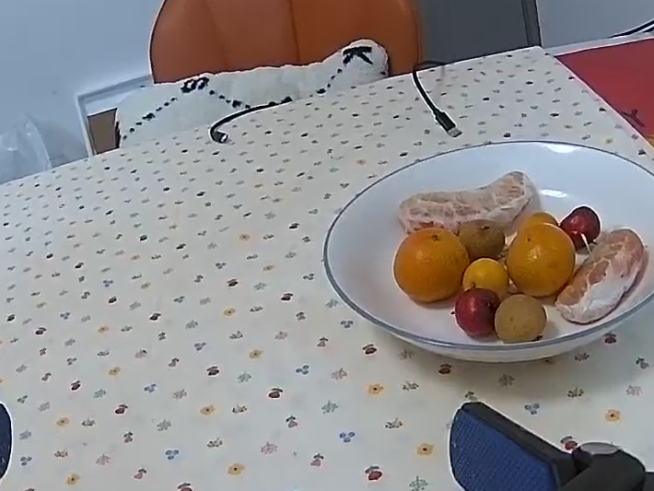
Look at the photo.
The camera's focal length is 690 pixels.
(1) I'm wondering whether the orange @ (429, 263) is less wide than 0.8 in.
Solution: no
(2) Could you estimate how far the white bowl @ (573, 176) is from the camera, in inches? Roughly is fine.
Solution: 16 in
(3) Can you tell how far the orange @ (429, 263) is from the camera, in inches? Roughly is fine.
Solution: 14 in
